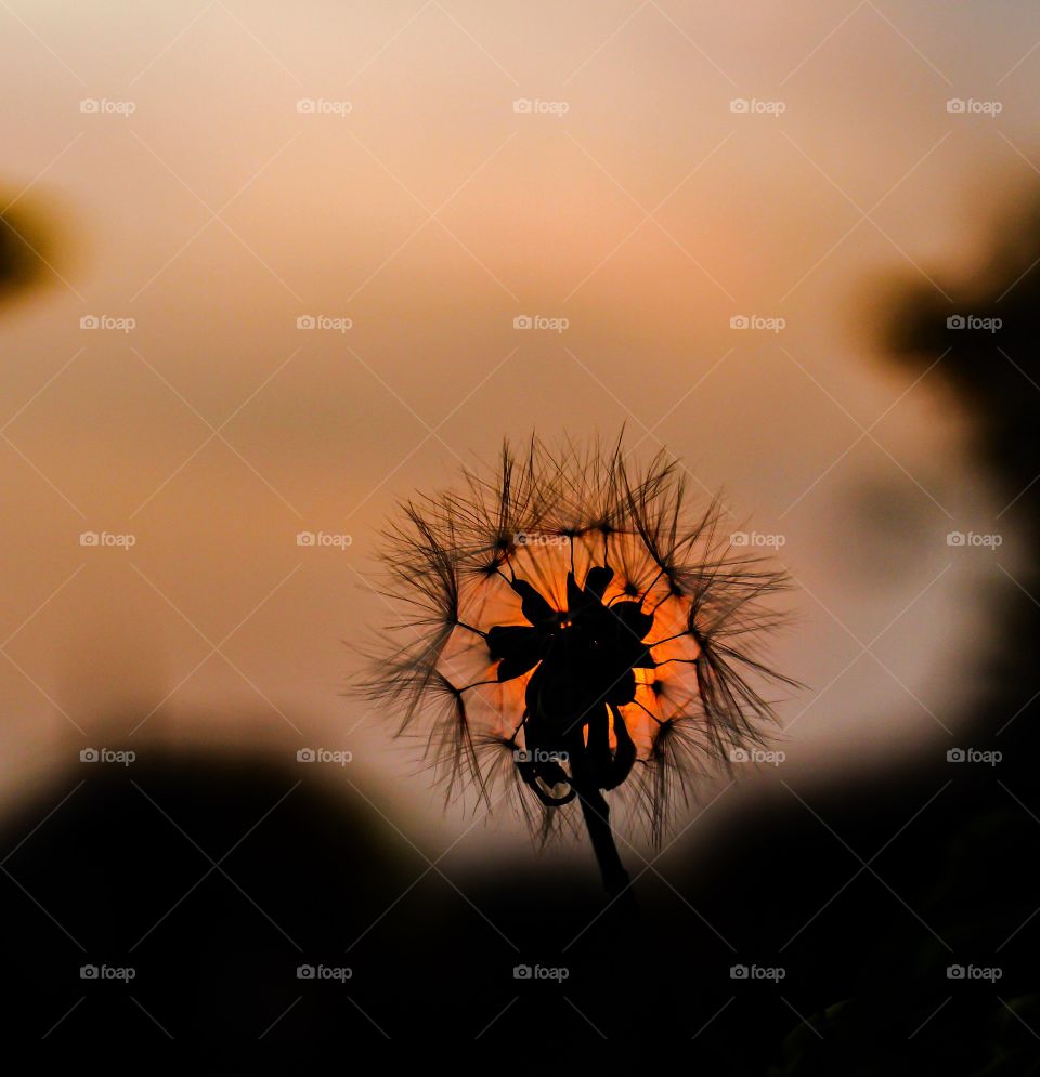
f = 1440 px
How far is the dandelion seed seen at column 574, row 638 located from the dandelion stem seen at column 603, row 841 (cm)? Round it. Digits only. Answer: 2
Estimate how far from the lens the dandelion seed is. Use cm. Round it. Digits only. Answer: 15
Looking at the picture, what's the actual width of the dandelion seed (cm)? Round it. Digits only. Answer: 4
distance from camera to the dandelion stem (cm)? Round it. Digits only. Answer: 15
